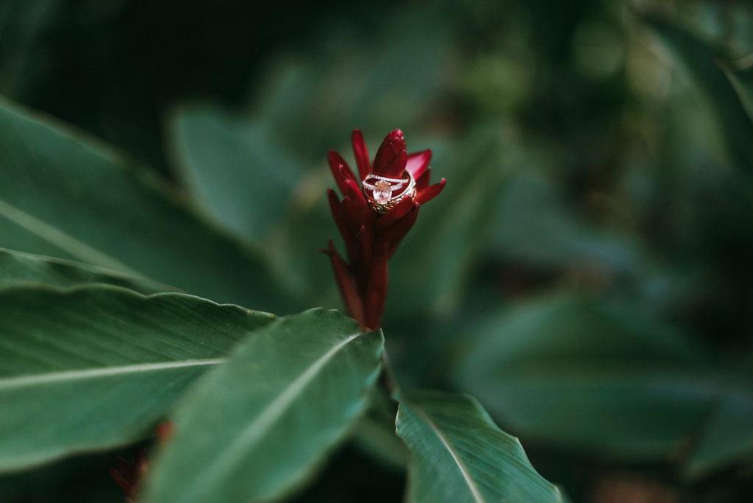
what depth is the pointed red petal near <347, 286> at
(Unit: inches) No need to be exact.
About 10 inches from the camera.
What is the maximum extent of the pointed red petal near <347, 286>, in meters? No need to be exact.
It comes to about 0.03 meters.
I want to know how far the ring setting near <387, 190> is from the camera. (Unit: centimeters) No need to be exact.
That's 23 centimeters.
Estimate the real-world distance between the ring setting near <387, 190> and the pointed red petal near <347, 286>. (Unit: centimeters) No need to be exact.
About 5 centimeters.
